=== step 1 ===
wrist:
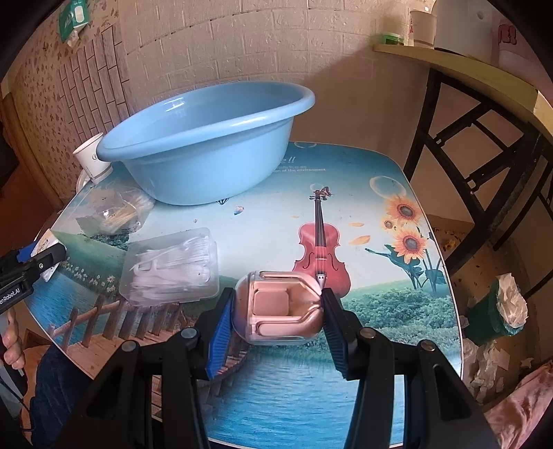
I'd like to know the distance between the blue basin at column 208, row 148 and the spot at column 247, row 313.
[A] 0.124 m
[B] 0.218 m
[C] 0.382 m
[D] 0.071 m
[A] 0.124 m
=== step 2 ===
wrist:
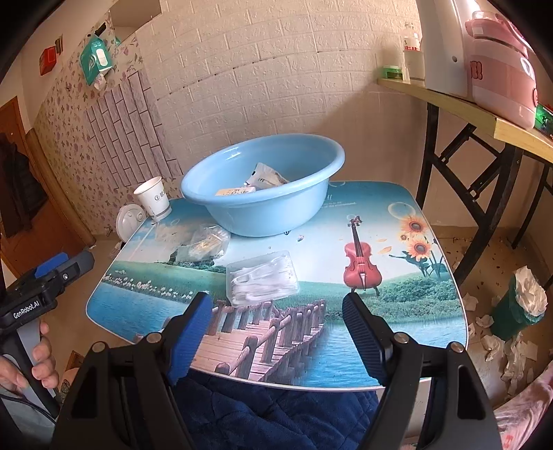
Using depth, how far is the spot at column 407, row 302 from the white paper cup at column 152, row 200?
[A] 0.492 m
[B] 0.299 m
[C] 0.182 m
[A] 0.492 m
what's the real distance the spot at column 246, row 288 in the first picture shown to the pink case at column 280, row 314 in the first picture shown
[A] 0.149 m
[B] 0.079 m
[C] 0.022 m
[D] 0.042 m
[C] 0.022 m
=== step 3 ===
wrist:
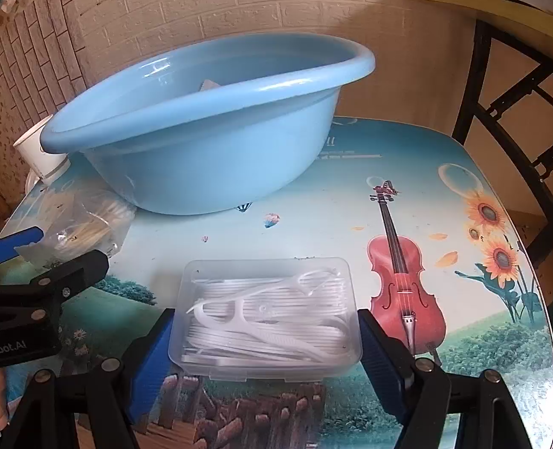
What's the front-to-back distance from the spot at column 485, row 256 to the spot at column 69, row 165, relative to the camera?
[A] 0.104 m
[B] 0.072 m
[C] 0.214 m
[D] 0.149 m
[D] 0.149 m
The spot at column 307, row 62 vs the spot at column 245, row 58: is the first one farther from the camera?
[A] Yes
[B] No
[B] No
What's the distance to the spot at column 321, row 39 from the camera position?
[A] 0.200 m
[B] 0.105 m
[A] 0.200 m
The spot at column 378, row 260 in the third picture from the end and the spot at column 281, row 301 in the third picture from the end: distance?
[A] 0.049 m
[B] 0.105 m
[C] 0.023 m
[B] 0.105 m
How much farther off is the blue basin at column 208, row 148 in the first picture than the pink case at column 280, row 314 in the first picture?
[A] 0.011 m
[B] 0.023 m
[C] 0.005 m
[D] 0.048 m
[D] 0.048 m
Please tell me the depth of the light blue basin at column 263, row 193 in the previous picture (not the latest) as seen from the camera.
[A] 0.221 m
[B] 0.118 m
[A] 0.221 m
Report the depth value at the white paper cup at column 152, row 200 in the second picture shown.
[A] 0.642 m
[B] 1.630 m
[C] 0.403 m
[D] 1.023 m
[C] 0.403 m
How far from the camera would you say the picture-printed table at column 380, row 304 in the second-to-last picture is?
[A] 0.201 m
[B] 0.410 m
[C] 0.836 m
[A] 0.201 m
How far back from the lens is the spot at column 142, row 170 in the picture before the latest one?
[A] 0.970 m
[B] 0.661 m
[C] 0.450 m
[A] 0.970 m
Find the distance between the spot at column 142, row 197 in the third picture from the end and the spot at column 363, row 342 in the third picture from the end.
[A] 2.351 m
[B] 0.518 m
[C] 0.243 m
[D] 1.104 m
[C] 0.243 m
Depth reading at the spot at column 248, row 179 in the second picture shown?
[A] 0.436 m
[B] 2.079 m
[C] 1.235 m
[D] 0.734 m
[A] 0.436 m
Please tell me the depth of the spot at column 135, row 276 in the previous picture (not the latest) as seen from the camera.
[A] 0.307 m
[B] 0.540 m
[A] 0.307 m
